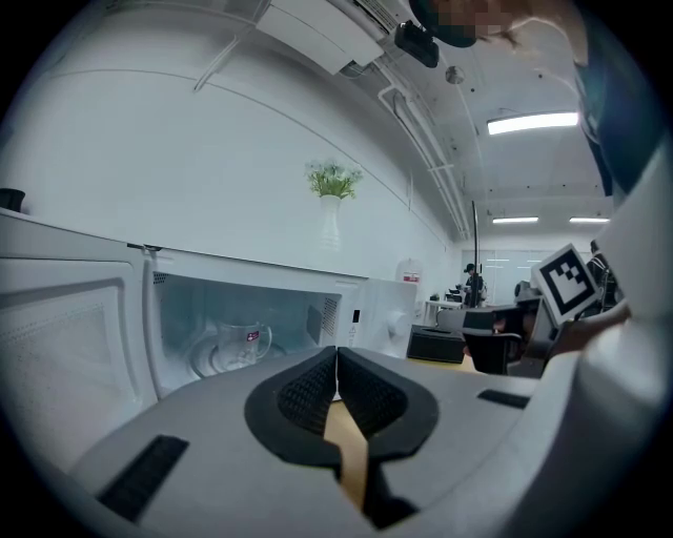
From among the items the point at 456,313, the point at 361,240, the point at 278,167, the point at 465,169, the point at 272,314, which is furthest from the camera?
the point at 465,169

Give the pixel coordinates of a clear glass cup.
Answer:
(244, 346)

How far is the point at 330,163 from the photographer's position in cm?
38.1

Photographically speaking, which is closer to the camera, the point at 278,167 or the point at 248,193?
the point at 248,193

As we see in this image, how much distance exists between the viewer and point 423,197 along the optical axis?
2631 millimetres

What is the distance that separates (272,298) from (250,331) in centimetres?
23.2

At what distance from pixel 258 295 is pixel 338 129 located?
1.676 metres

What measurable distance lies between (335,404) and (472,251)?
5734 mm

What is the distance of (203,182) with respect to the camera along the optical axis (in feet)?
2.071

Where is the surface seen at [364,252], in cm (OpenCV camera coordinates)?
(28.3, -16.5, 152.9)

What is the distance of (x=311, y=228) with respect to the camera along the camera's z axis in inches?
43.60

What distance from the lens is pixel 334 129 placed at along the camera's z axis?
1.228 m

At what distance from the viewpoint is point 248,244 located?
825 mm

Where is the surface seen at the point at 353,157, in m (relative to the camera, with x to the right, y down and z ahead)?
(0.186, -1.136, 1.401)

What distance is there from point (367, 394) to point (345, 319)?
7.26 inches

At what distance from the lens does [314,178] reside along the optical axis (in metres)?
0.403

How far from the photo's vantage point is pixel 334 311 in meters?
0.268

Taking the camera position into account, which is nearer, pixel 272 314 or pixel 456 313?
pixel 456 313
